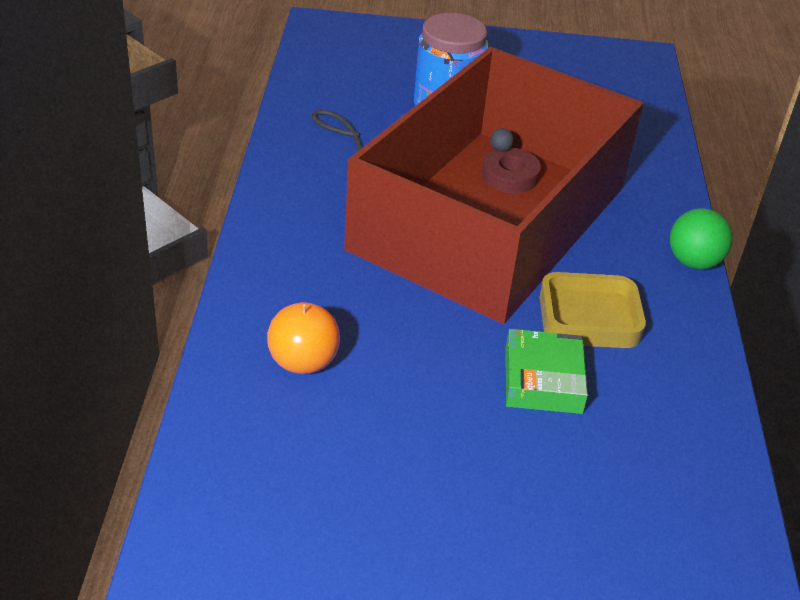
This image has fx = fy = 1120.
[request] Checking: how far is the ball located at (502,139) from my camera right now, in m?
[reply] ~1.33 m.
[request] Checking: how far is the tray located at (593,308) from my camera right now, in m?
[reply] ~1.17 m.
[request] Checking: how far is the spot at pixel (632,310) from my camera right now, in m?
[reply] ~1.17 m.
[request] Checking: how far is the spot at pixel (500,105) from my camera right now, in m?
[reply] ~1.37 m.
